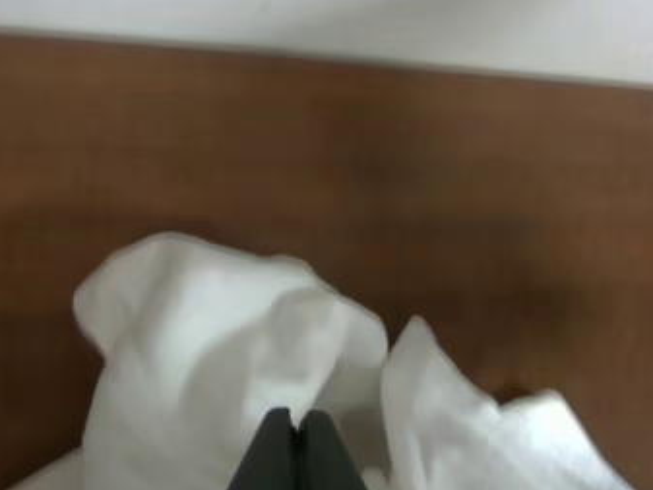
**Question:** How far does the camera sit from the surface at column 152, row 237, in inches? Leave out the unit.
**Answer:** 12.1

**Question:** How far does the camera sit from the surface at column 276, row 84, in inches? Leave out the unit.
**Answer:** 14.4

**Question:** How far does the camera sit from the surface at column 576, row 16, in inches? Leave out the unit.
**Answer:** 15.0

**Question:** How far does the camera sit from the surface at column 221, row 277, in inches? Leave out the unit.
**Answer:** 10.6

